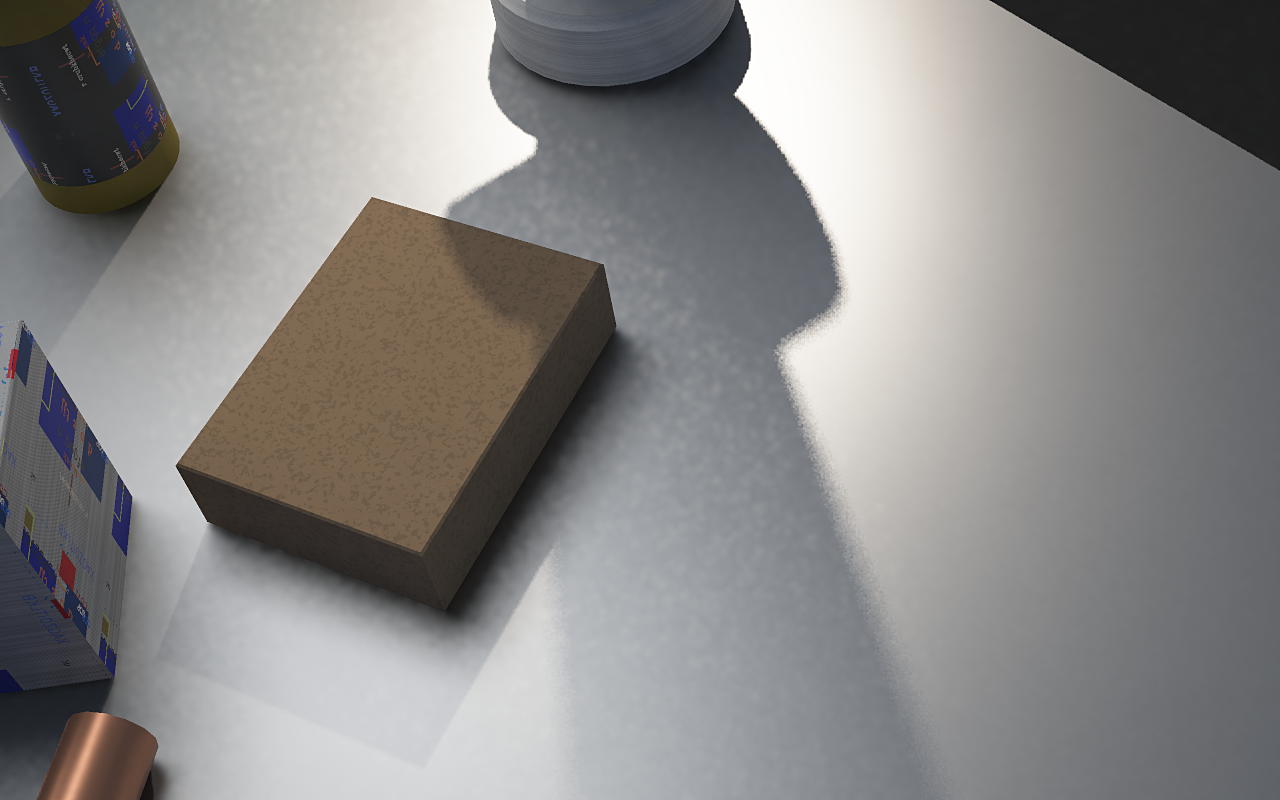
Point x=141, y=32 farther than point x=853, y=534 by? [millimetres] No need to be exact. Digits only.
184
Point x=352, y=130 farther than the box at x=402, y=400 by? [millimetres] No need to be exact. Digits only.
125
Point x=176, y=286 farther than point x=138, y=656 by? [millimetres] No need to be exact. Digits only.
92
